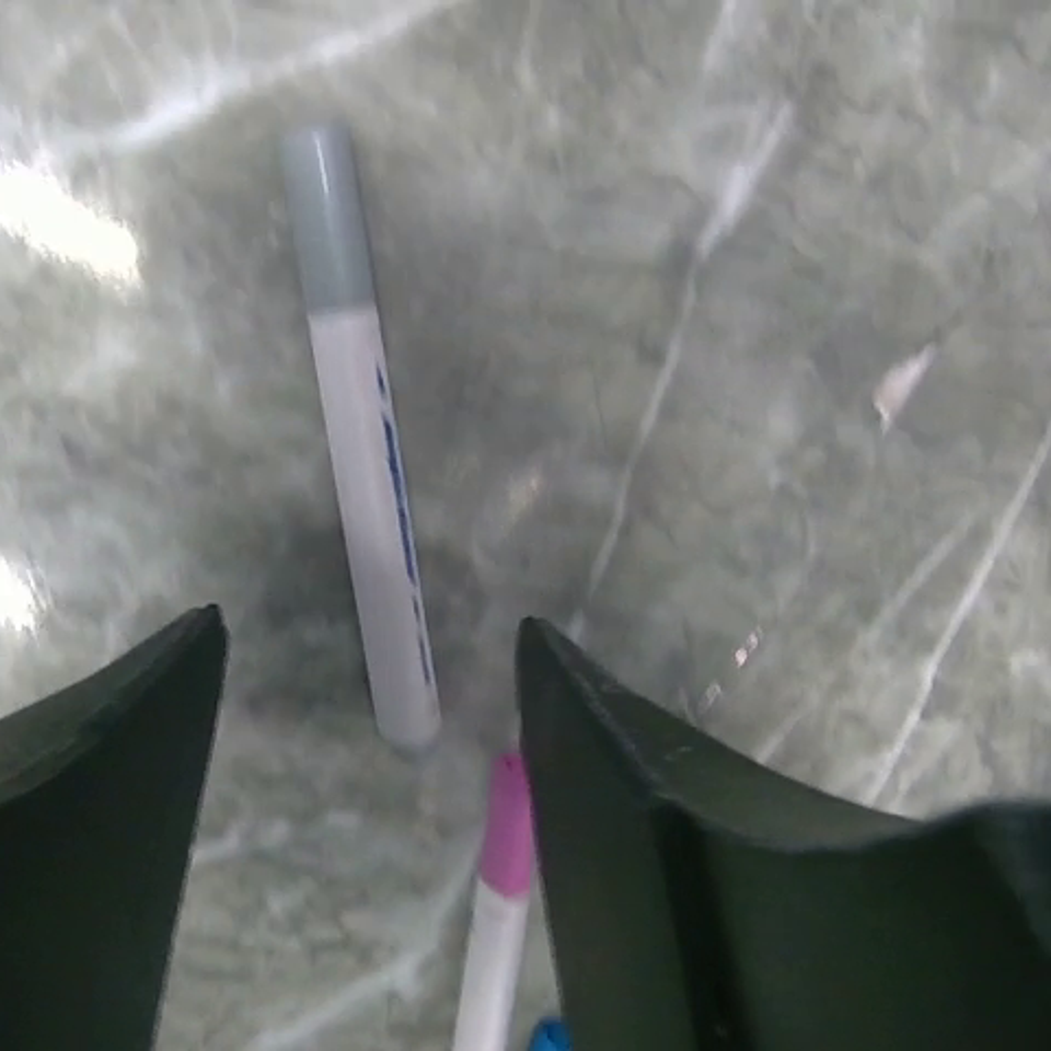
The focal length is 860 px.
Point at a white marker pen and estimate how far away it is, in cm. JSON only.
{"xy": [316, 154], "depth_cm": 14.7}
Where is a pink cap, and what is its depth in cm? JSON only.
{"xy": [506, 859], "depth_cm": 19.1}
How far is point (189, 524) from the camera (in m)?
0.164
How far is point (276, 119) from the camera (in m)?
0.148
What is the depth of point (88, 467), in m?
0.157
